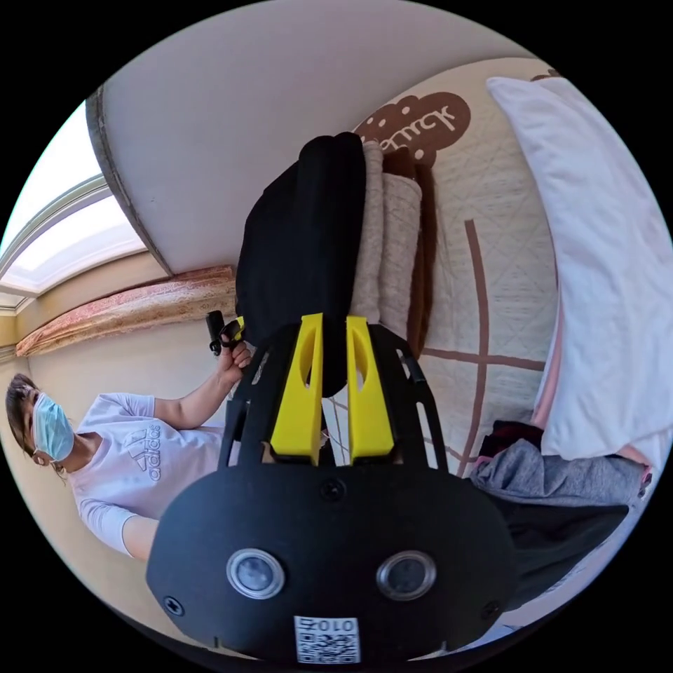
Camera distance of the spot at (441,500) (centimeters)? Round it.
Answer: Looks like 4 cm.
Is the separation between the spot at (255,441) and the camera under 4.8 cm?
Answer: No
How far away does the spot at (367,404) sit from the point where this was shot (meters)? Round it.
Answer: Approximately 0.07 m.
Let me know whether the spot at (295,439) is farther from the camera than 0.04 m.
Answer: Yes
